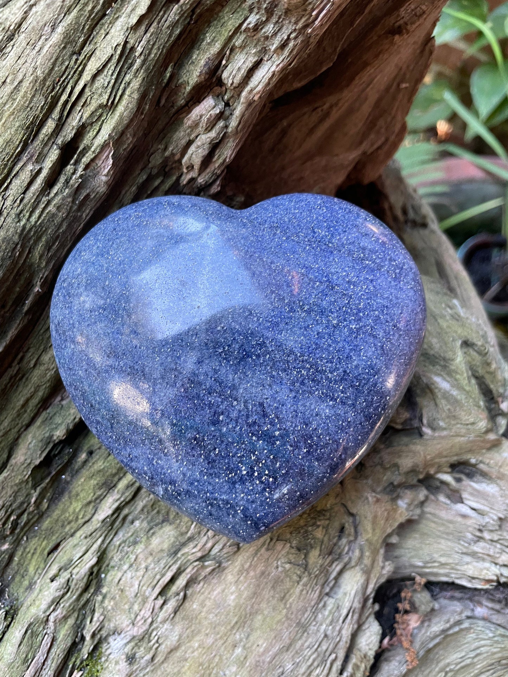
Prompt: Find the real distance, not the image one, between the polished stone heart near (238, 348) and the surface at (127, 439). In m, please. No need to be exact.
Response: 0.04 meters

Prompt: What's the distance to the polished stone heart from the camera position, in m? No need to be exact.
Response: 0.16 meters

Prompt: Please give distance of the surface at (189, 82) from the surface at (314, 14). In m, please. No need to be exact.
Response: 0.04 meters

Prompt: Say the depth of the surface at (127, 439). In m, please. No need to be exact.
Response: 0.17 meters

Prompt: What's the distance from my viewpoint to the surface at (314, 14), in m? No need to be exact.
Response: 0.17 meters

